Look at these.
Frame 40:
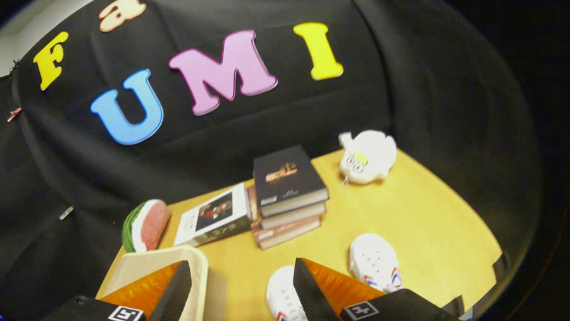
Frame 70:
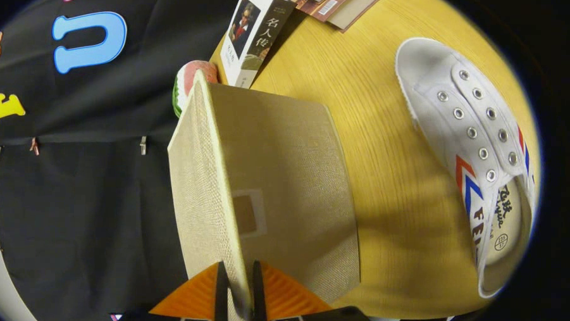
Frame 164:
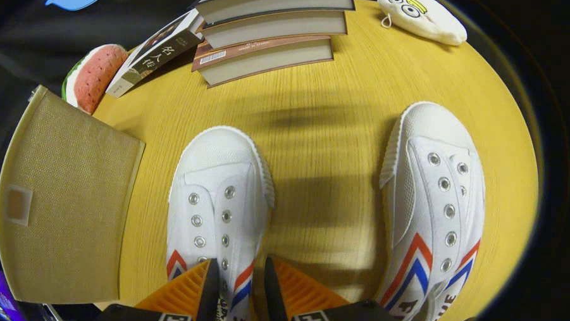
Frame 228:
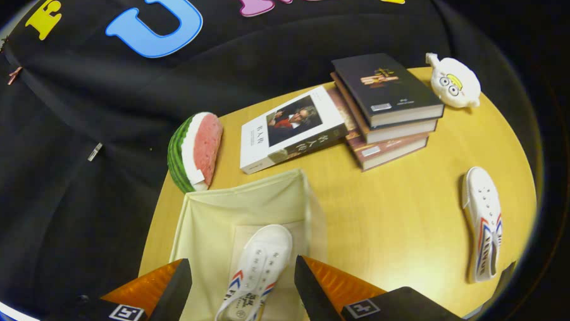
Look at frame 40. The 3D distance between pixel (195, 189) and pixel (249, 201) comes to 40 cm.
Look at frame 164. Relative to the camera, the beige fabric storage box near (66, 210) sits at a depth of 12 cm.
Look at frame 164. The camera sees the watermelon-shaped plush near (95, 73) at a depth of 32 cm.
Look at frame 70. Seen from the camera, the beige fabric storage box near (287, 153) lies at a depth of 19 cm.
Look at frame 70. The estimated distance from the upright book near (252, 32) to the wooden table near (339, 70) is 17 cm.
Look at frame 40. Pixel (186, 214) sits 66 cm from the camera.
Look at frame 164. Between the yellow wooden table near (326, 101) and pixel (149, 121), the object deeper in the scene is pixel (149, 121).
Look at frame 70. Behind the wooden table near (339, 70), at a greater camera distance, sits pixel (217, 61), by 35 cm.
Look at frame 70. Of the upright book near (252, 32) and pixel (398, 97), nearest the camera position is pixel (398, 97).
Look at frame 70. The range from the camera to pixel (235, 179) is 15 cm.
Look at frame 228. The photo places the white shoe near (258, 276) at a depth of 32 cm.
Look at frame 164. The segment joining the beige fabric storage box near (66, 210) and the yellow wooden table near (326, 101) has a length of 31 cm.
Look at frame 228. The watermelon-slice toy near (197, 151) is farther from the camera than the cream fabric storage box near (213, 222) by 14 cm.
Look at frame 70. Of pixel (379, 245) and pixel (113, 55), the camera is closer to pixel (379, 245).
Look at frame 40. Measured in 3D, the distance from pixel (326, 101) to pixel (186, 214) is 77 cm.
